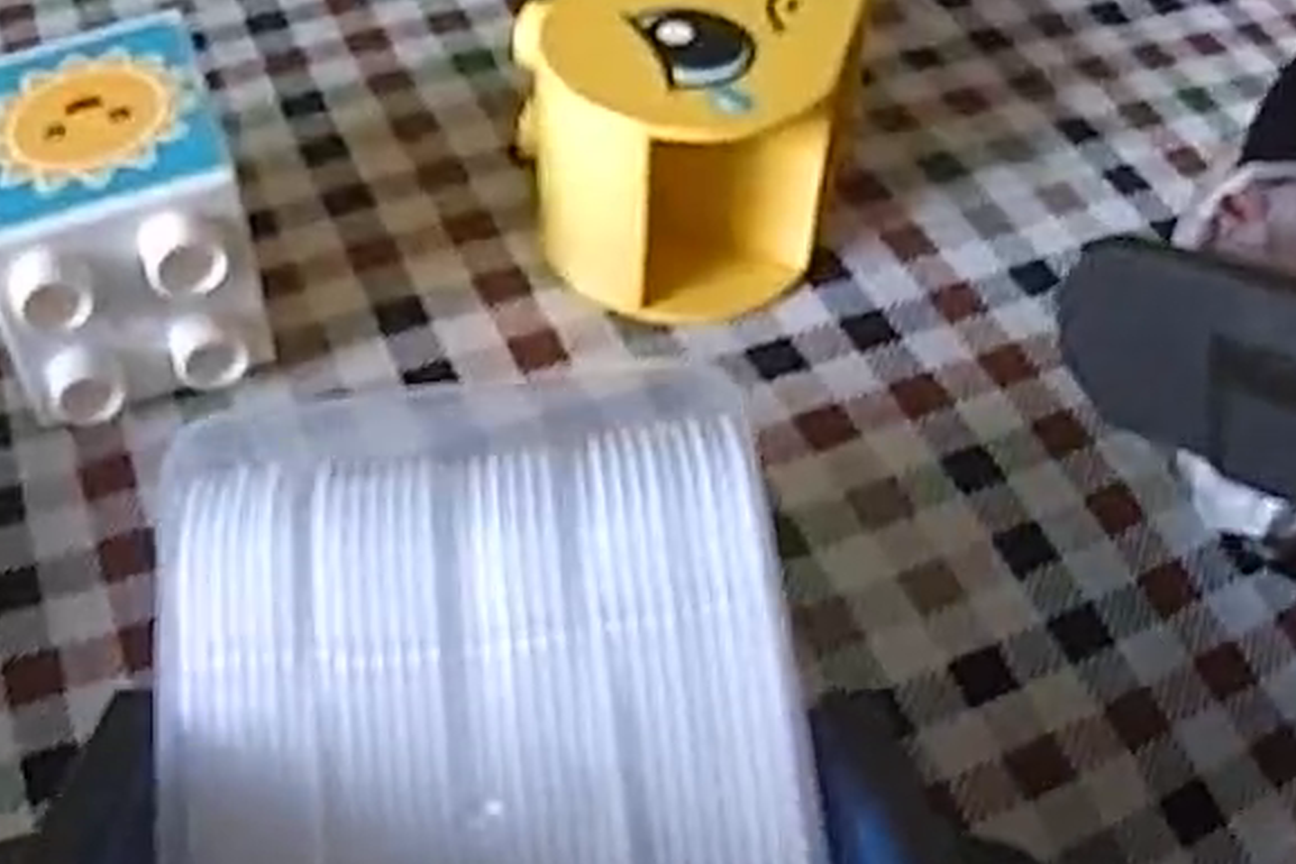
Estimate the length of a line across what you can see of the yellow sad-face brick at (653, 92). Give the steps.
Real size ~ 4.0 cm
Edges: (516, 64), (842, 131)
Apparent size = sqrt((842 - 516)**2 + (131 - 64)**2) = 333 px
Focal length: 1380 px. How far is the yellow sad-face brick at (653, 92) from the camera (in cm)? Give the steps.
Distance = focal length * real size / apparent size = 1380 * 4.0 / 333 = 16.6 cm
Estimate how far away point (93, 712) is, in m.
0.14
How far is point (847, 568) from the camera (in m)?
0.15
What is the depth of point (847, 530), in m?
0.15
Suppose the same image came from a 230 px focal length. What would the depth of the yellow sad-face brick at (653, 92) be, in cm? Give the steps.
Distance = focal length * real size / apparent size = 230 * 4.0 / 333 = 2.8 cm
